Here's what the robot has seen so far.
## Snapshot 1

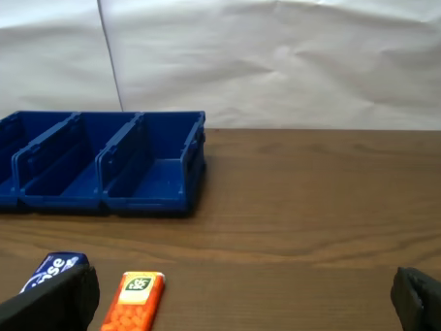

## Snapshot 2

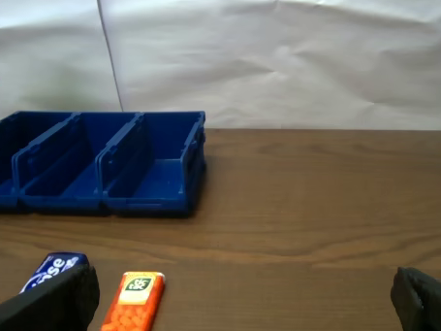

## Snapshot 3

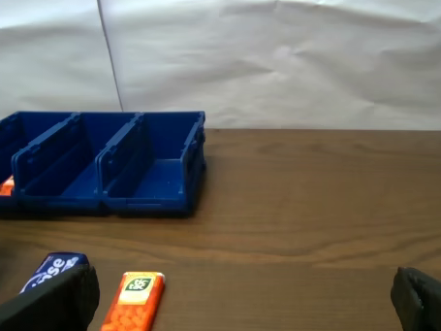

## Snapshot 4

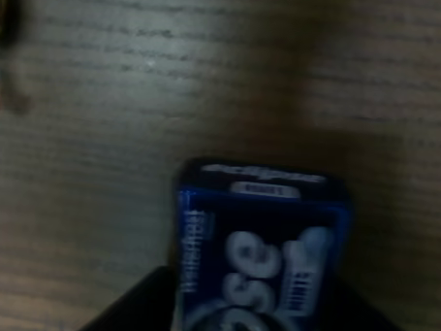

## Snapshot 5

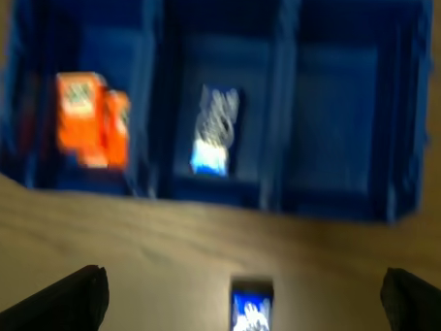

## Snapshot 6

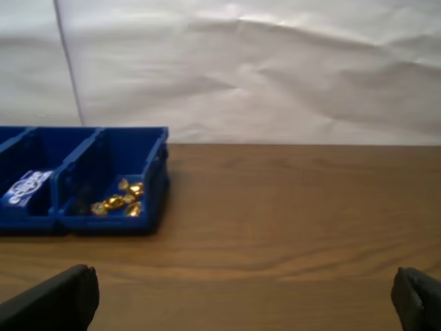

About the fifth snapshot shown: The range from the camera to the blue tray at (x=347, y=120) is 29 cm.
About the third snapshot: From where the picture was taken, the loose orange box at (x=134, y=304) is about 27 cm away.
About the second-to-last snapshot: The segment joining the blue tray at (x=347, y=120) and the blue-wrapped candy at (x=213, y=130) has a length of 12 cm.
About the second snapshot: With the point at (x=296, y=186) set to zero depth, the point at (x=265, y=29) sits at 8 cm.
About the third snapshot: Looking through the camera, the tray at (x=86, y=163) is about 50 cm away.
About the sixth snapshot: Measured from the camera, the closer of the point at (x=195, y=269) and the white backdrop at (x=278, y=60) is the point at (x=195, y=269).
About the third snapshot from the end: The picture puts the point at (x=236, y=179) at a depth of 8 cm.
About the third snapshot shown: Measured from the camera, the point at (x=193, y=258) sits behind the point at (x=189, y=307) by 5 cm.
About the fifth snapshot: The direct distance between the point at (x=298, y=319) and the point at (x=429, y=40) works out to 25 cm.
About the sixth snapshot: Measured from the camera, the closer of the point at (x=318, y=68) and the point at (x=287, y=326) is the point at (x=287, y=326).
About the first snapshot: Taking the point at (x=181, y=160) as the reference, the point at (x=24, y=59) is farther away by 24 cm.
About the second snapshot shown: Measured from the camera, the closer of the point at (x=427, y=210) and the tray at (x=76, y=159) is the point at (x=427, y=210).
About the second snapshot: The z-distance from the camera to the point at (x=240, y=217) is 38 cm.
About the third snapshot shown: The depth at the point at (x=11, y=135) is 49 cm.
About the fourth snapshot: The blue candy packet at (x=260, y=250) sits 7 cm from the camera.
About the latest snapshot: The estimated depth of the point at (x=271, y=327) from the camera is 27 cm.
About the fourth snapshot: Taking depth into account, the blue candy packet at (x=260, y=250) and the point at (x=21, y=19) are 8 cm apart.
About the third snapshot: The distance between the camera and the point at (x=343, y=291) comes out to 28 cm.
